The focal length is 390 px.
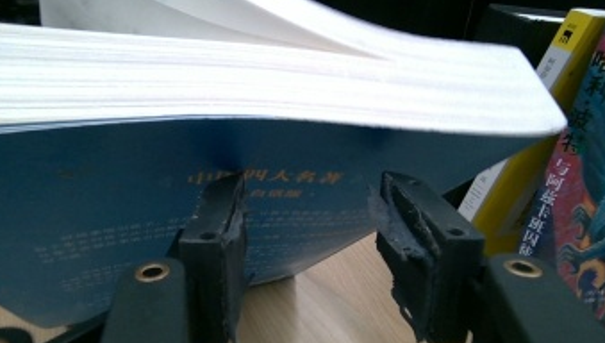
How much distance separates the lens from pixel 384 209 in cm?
10.1

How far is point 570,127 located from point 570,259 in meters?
0.095

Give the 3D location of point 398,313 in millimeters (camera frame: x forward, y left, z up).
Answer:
(306, -75, -111)

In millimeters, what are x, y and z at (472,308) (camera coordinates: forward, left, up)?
(74, -32, -26)

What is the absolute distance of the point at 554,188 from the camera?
24.4 centimetres

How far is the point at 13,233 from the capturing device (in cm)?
11.6

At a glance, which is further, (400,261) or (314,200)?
(314,200)

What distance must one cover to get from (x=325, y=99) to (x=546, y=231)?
0.682ft

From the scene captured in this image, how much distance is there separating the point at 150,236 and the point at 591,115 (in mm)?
241

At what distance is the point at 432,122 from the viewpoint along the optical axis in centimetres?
12.6

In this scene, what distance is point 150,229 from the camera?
0.462 ft

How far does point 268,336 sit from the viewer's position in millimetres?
268

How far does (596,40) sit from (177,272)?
26.2 centimetres

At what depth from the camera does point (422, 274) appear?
0.259ft

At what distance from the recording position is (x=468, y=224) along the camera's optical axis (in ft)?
0.257

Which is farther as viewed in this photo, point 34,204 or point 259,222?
point 259,222

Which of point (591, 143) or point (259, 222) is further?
point (591, 143)

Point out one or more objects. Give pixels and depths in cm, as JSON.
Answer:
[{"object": "blue back cover", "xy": [81, 220], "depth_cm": 12.2}]
